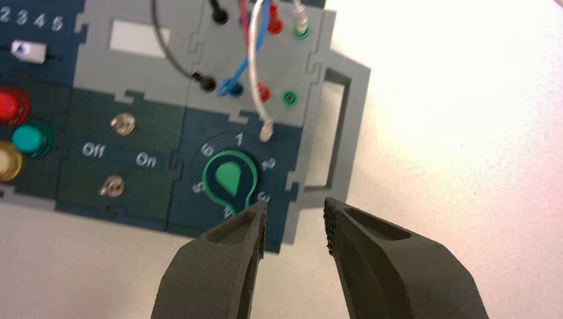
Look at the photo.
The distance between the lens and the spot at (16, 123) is 23.9 cm.
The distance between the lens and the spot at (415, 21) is 31.5 cm.
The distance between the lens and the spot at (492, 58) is 31.5 cm.
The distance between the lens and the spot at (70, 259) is 33.5 cm.
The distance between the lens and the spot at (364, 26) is 31.6 cm.
